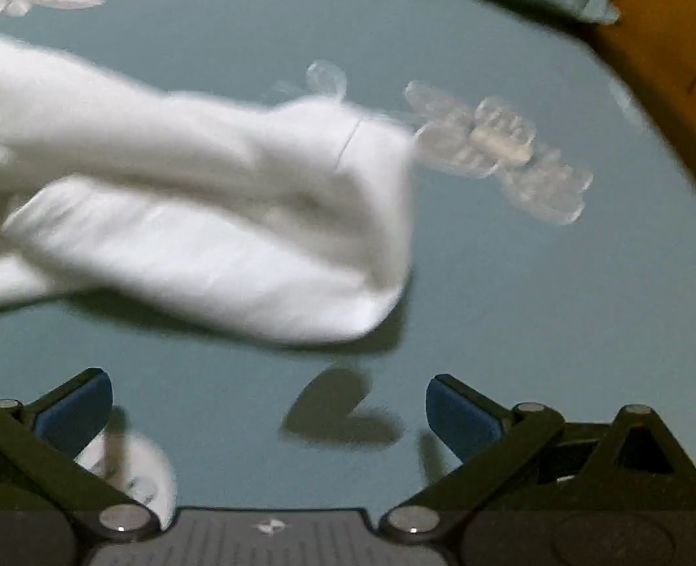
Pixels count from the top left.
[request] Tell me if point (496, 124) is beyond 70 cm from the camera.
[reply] No.
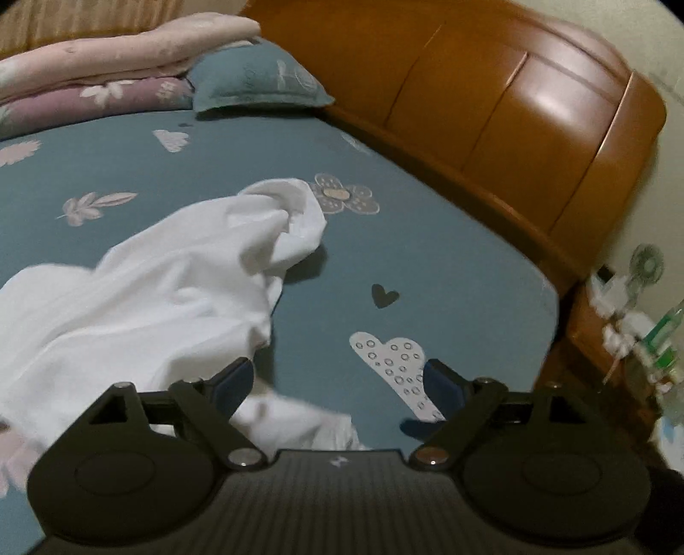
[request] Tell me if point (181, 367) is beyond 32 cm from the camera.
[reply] No.
